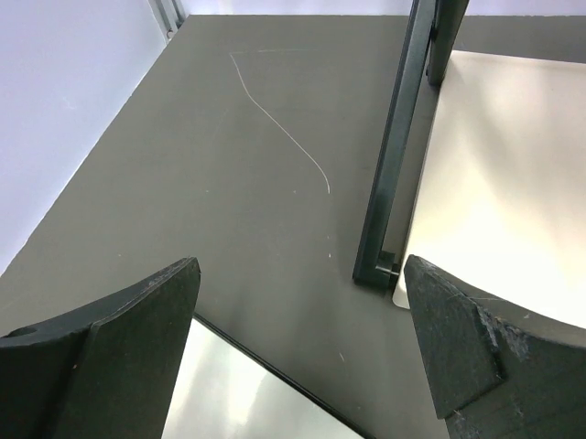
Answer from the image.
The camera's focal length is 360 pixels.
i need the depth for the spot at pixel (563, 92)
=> The spot at pixel (563, 92) sits about 28.3 cm away.
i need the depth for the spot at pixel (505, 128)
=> The spot at pixel (505, 128) sits about 26.7 cm away.
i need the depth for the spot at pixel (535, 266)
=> The spot at pixel (535, 266) sits about 20.3 cm away.
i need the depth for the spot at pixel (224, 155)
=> The spot at pixel (224, 155) sits about 32.0 cm away.
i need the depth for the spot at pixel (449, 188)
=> The spot at pixel (449, 188) sits about 24.1 cm away.
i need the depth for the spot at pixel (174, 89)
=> The spot at pixel (174, 89) sits about 38.9 cm away.
